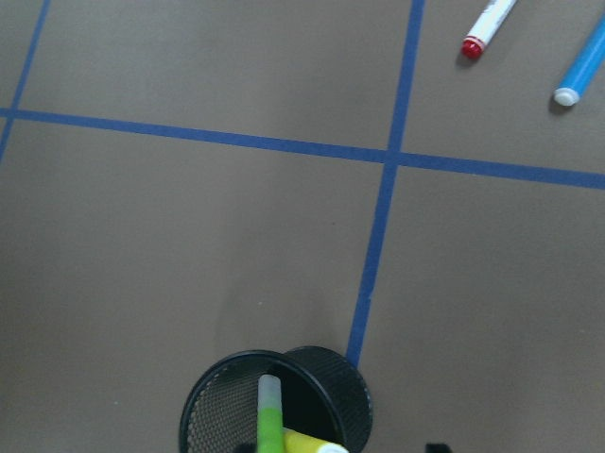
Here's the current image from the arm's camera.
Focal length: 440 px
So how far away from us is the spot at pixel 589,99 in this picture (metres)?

0.29

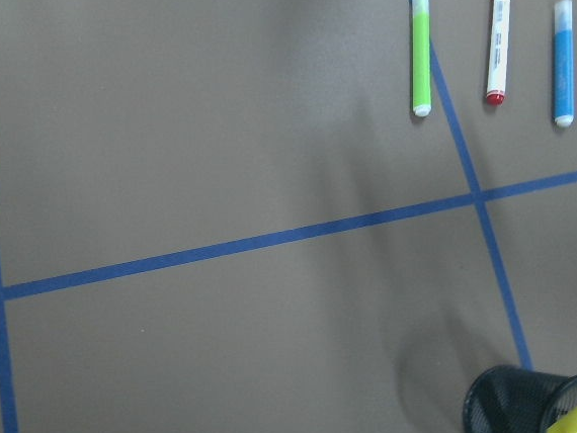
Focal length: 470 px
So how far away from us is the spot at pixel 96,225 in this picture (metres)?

0.37

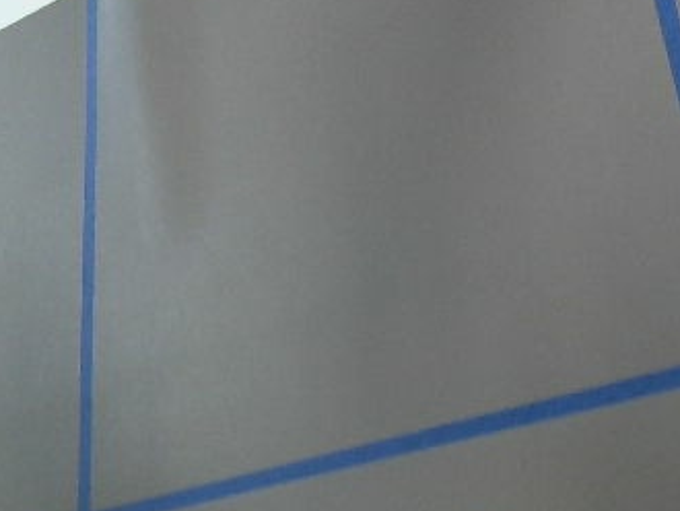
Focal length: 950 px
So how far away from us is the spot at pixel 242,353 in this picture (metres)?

0.56

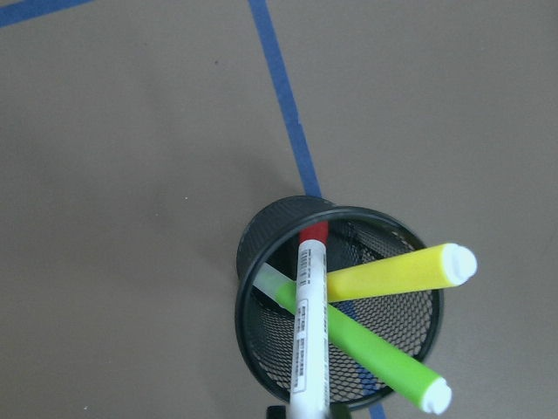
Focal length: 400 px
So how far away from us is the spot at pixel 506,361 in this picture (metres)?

0.30

